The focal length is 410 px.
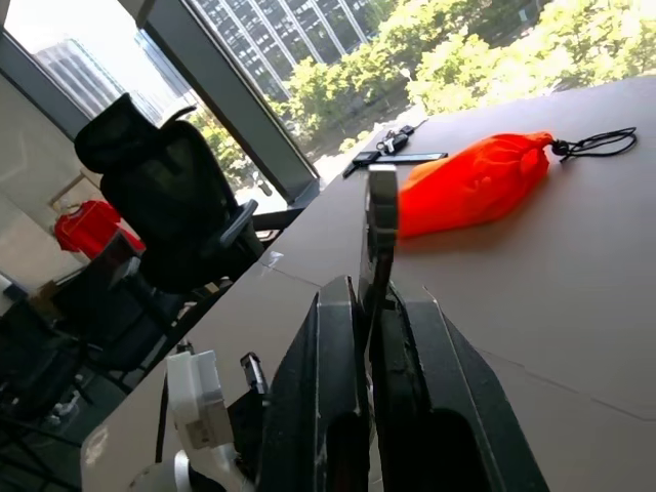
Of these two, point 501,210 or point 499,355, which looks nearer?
point 499,355

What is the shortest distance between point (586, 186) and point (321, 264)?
13.49 inches

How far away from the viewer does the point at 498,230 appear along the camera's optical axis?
42.4 centimetres

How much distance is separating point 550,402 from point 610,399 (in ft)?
0.12

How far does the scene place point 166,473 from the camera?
256mm

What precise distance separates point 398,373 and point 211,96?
3.708 feet

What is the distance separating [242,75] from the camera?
1079 mm

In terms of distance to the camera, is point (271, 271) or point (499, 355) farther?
point (271, 271)

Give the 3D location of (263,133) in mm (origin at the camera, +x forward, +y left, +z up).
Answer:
(1138, 175, 332)

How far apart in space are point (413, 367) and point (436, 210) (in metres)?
0.41

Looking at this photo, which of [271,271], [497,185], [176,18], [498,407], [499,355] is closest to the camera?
[498,407]

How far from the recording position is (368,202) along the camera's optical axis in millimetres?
69

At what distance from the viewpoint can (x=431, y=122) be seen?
28.36 inches

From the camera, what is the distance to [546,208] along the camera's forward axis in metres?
0.41

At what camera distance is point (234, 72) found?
1.06 meters

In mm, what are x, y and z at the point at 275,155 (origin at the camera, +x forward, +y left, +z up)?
(1170, 147, 278)

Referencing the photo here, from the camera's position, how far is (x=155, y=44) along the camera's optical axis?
998 mm

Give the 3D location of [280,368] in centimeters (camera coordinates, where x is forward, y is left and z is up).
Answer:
(6.8, 0.8, -2.0)

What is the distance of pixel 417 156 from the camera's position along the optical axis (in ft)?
2.17

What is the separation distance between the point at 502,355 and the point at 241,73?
101.3 centimetres

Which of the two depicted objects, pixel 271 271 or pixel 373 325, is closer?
pixel 373 325

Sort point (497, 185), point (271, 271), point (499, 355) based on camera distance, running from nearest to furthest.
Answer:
1. point (499, 355)
2. point (497, 185)
3. point (271, 271)

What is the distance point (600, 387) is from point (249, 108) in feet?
3.42
